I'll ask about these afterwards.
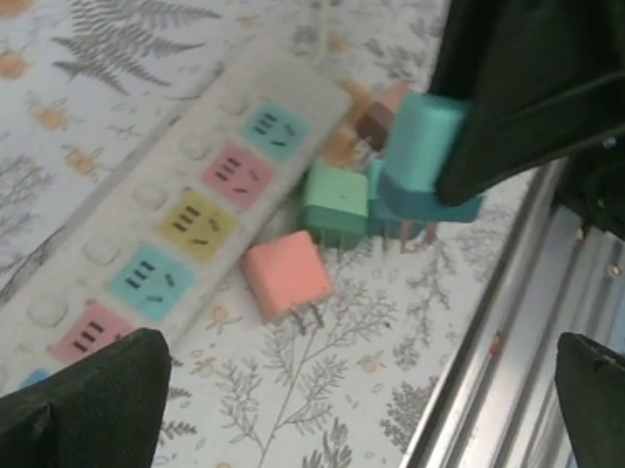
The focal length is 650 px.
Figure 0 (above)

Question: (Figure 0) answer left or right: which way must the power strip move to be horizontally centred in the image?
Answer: Right.

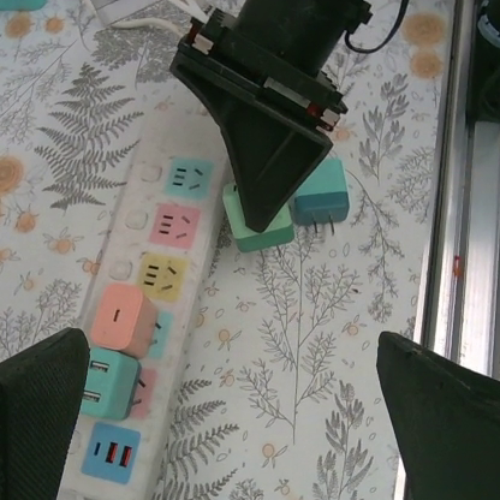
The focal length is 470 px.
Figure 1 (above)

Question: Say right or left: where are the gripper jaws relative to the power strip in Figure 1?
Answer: Right.

